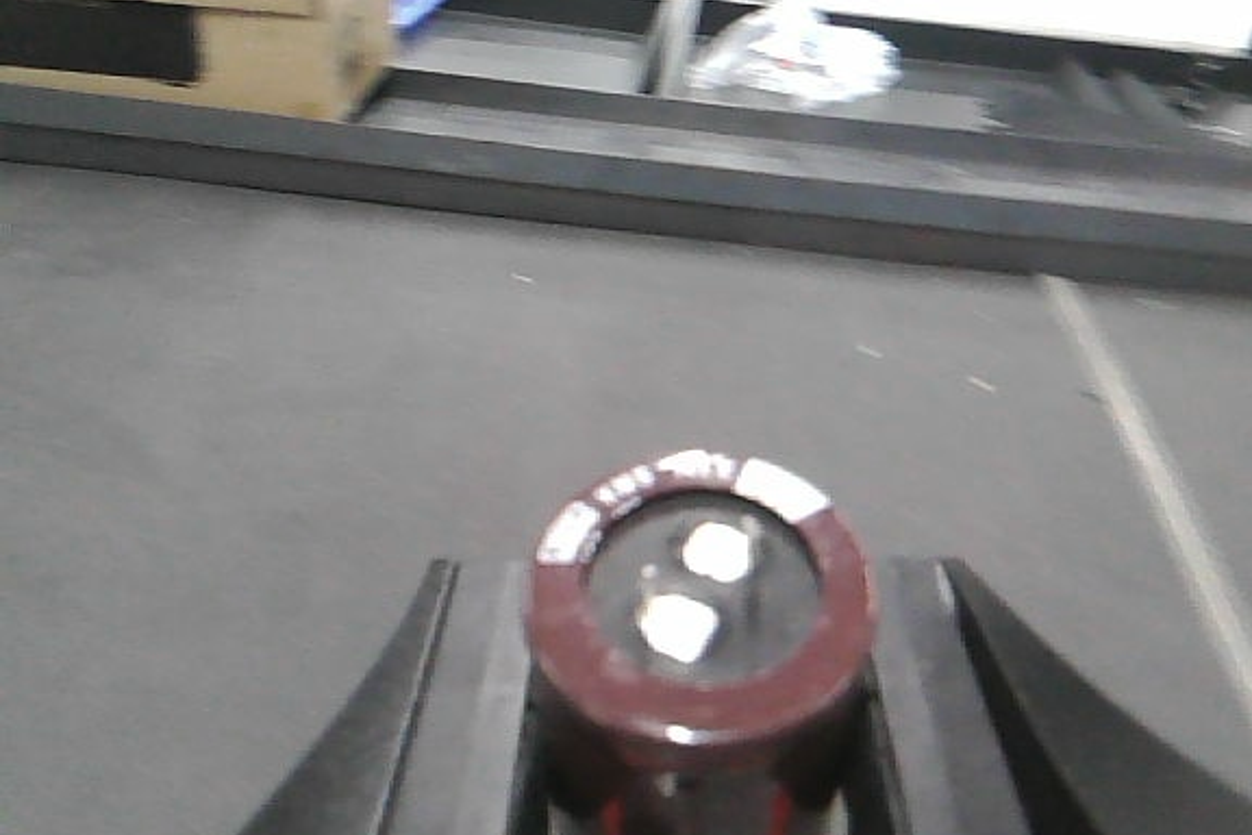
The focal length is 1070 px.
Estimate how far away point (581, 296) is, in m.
0.904
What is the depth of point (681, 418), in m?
0.780
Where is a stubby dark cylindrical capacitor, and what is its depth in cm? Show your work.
Location: (703, 609)
Opposite edges: (537, 676), (861, 676)
Size in pixels = 861 - 537 = 324 px
Physical size: about 2.8 cm
Depth = focal length * physical size / size in pixels = 1070 * 2.8 / 324 = 9.2 cm
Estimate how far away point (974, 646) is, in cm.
9.6
